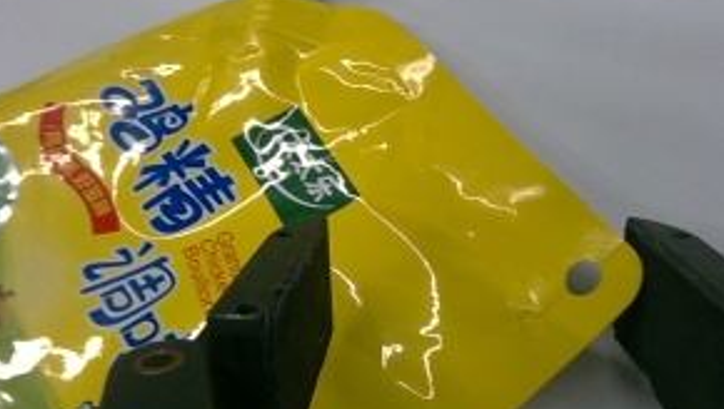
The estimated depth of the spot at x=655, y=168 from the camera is 12 centimetres.
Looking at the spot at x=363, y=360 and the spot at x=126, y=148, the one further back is the spot at x=126, y=148.
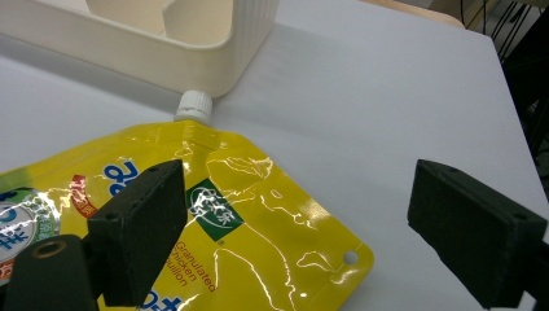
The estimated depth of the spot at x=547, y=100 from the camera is 89 centimetres.
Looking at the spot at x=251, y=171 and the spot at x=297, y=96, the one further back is the spot at x=297, y=96.
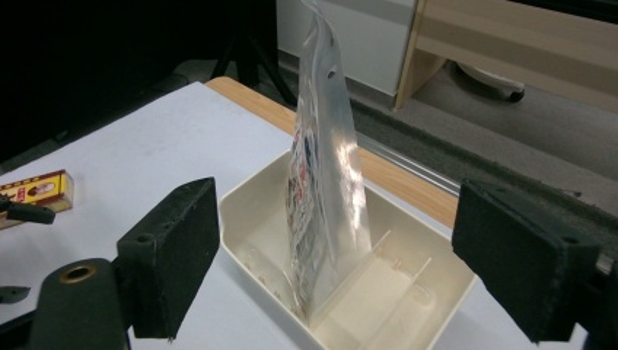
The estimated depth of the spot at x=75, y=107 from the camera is 134 centimetres.
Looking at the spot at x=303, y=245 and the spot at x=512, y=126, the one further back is the spot at x=512, y=126.
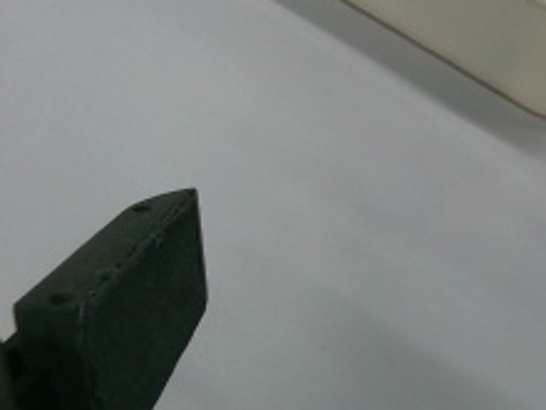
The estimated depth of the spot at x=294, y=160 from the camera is 17 centimetres.
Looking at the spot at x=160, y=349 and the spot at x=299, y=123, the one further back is the spot at x=299, y=123.
